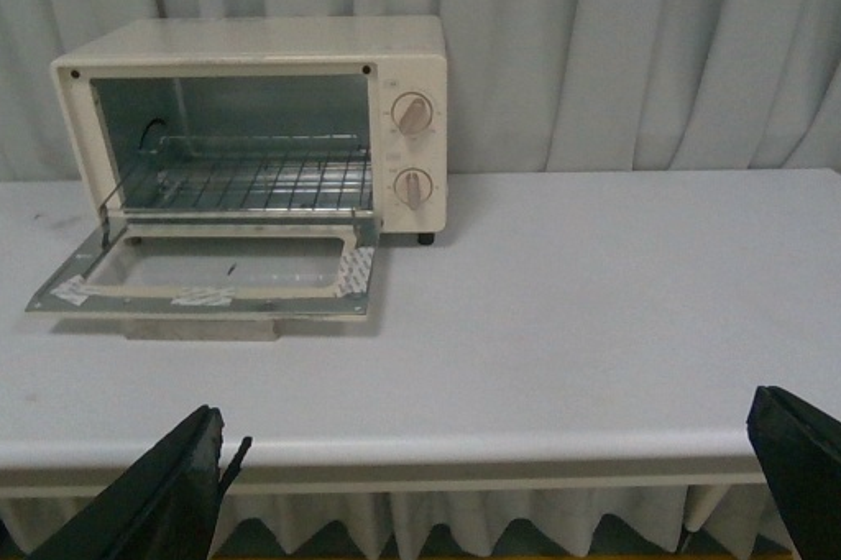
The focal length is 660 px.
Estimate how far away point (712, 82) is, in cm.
76.5
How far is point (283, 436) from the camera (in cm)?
45.0
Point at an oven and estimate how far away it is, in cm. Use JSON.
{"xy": [250, 150], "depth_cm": 79.1}
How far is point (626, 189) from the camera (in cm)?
83.5
